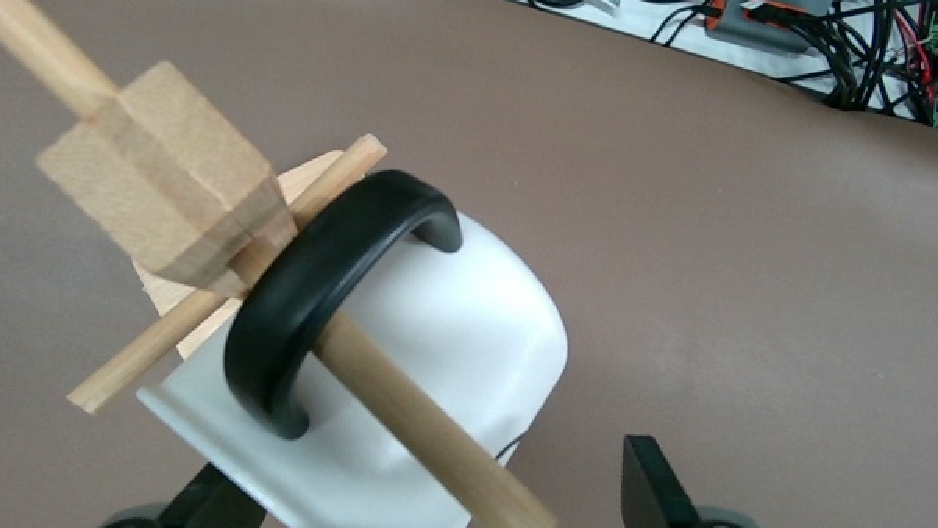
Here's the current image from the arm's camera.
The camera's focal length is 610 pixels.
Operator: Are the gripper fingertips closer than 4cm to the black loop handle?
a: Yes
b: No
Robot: b
